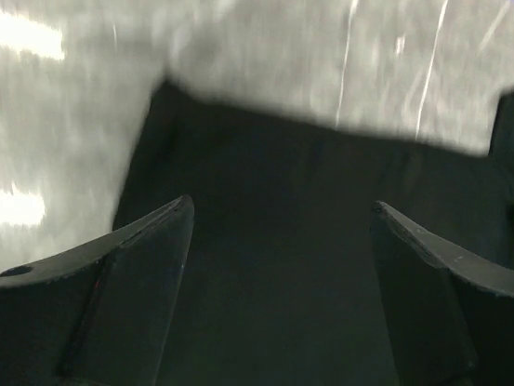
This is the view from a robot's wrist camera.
how much do we shift the wrist sideways to center the fingers on the black cloth at (279,304)
Give it in centimeters.

left by 0.9

Project the fingertip-to-black cloth at (279,304) vector onto the approach axis: how long is it, in centimeters? Number only.

3.2

